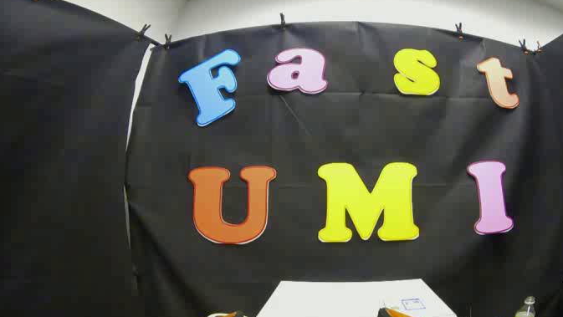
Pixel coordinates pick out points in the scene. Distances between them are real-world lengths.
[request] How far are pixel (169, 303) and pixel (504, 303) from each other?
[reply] 123.1cm.
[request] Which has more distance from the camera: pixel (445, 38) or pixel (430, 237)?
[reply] Pixel (445, 38).
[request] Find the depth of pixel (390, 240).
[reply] 75.5cm.
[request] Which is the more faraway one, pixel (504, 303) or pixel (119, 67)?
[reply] Pixel (119, 67).
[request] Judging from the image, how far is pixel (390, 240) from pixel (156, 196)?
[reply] 80.6cm.
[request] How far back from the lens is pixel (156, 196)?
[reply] 85.2cm.
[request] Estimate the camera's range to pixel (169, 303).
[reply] 76.8cm.
